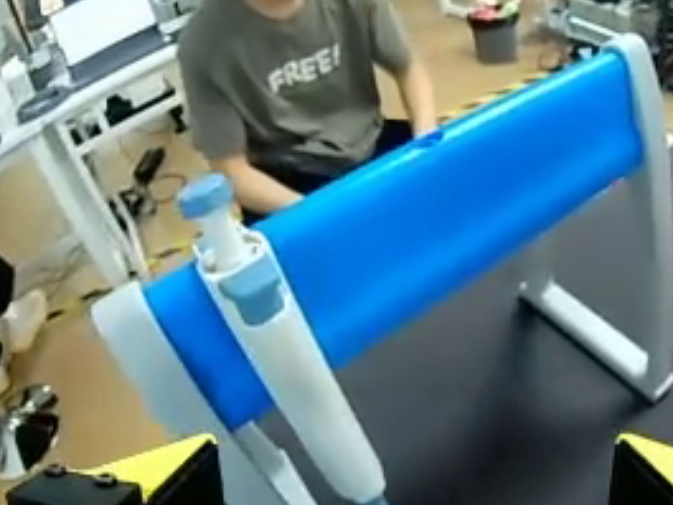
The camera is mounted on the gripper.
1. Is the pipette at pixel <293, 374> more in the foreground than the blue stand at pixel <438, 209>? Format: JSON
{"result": true}
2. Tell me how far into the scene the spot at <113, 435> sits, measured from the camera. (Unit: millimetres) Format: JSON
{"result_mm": 1458}
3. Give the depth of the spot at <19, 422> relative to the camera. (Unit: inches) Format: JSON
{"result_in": 59.0}
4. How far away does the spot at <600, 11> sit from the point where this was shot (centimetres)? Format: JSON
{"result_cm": 220.3}
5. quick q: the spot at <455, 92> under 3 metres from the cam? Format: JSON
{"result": true}
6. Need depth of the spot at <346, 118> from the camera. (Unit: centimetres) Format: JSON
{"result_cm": 97.9}
